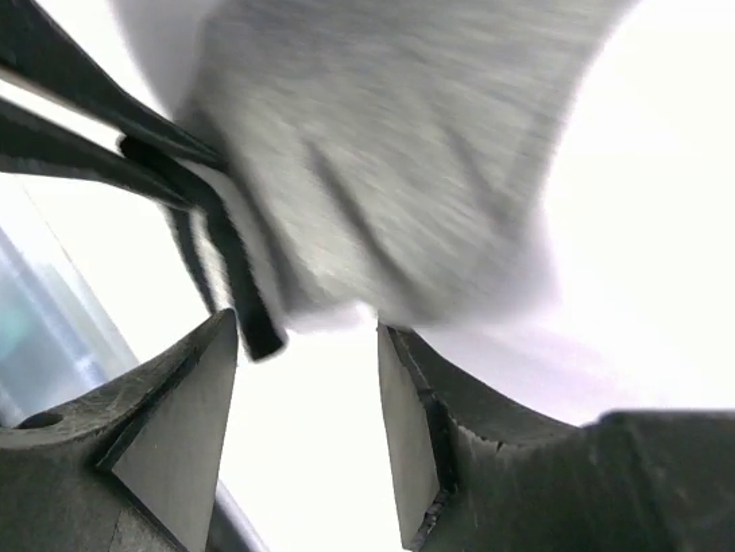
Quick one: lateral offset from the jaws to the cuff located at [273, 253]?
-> Left by 1.1 cm.
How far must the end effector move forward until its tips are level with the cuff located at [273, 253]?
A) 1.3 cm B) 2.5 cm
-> B
